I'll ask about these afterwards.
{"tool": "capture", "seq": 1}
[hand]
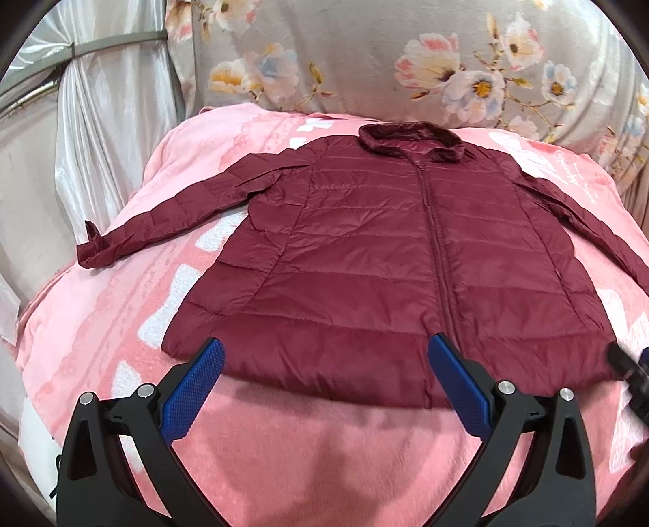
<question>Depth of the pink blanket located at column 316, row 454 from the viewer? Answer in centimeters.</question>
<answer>about 14.3cm</answer>
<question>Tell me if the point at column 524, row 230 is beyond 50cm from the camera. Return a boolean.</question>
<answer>false</answer>
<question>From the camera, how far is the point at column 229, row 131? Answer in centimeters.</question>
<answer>about 53.4cm</answer>
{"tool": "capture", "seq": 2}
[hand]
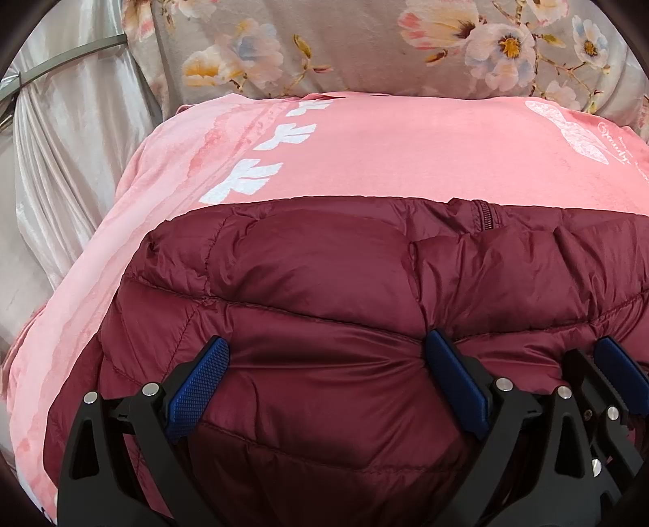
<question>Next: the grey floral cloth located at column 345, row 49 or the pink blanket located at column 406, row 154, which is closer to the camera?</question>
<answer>the pink blanket</answer>
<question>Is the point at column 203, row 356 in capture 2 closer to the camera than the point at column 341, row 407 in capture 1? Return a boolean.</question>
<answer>true</answer>
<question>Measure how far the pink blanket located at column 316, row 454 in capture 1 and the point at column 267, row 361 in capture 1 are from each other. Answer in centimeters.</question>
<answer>about 8.1cm</answer>
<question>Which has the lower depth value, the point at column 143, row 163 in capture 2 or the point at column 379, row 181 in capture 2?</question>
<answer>the point at column 379, row 181 in capture 2</answer>
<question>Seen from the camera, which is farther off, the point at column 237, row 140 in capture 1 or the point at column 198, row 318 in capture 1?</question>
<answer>the point at column 237, row 140 in capture 1</answer>
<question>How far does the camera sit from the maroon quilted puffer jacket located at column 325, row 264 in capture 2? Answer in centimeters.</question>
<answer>about 11.1cm</answer>
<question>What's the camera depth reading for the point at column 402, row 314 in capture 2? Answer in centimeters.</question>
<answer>about 10.3cm</answer>
